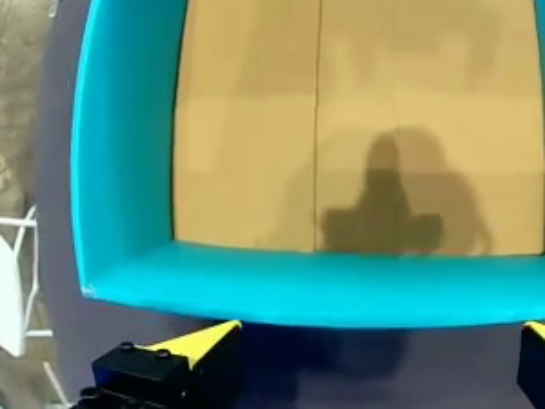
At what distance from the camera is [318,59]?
33.0 cm

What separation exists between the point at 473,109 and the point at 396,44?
91 millimetres

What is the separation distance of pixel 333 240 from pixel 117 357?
0.886 ft

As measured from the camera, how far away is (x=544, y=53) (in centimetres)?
26.4

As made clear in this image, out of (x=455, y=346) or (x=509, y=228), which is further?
(x=455, y=346)

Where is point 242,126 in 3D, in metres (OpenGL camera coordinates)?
(-0.030, 0.071, -0.353)

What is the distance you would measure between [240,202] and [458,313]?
8.83 inches

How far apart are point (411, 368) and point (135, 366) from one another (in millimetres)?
322

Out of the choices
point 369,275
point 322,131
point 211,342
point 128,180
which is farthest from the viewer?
point 322,131

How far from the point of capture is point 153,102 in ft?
1.111

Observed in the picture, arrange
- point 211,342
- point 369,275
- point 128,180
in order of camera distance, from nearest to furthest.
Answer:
point 211,342, point 369,275, point 128,180

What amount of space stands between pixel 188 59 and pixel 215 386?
0.336 meters

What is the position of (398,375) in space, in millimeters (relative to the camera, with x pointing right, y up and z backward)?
(114, -170, -336)

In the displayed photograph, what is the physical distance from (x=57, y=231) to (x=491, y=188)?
0.494 meters

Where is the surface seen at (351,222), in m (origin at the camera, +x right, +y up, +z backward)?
(0.069, -0.016, -0.333)

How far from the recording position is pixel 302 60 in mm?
334

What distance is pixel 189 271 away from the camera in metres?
0.290

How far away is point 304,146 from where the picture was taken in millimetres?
339

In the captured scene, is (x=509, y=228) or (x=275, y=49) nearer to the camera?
(x=509, y=228)

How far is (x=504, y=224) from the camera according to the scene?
0.295m

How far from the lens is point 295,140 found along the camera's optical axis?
341 millimetres

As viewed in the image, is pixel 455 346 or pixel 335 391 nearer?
pixel 455 346

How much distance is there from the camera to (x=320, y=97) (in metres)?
0.332
